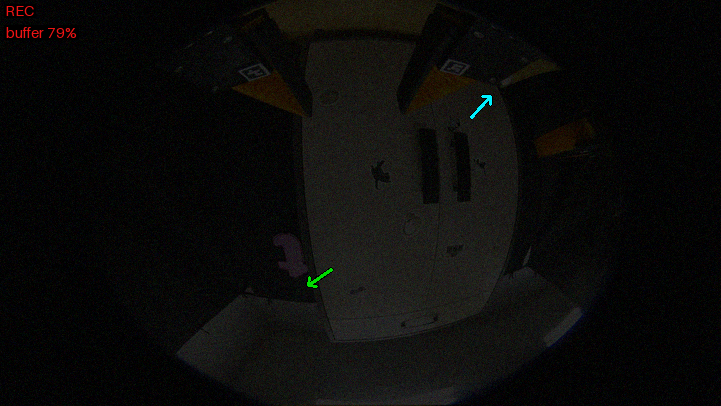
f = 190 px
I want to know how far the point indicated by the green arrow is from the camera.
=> 0.813 m
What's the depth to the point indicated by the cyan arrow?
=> 0.300 m
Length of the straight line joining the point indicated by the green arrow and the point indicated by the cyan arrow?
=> 1.150 m
